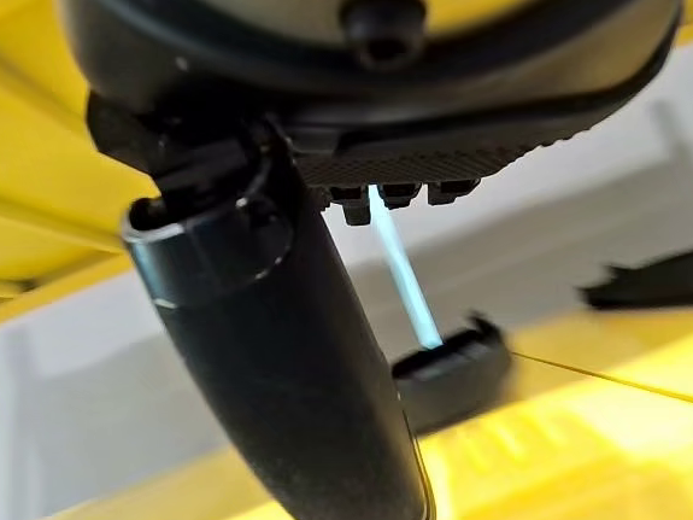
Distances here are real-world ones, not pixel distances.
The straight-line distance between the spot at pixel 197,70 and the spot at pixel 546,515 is 15.9 centimeters.
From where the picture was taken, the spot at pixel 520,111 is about 5.7 centimeters away.
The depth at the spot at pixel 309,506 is 7.5 centimeters.
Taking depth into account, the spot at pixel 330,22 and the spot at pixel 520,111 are 3.1 centimeters apart.
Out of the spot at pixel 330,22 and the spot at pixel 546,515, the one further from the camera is the spot at pixel 546,515.
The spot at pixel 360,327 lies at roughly 7.0 centimeters from the camera.
